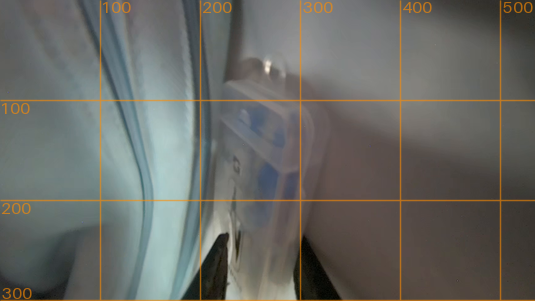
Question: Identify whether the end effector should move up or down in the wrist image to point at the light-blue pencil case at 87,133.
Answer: up

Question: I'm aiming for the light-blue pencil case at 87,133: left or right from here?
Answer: left

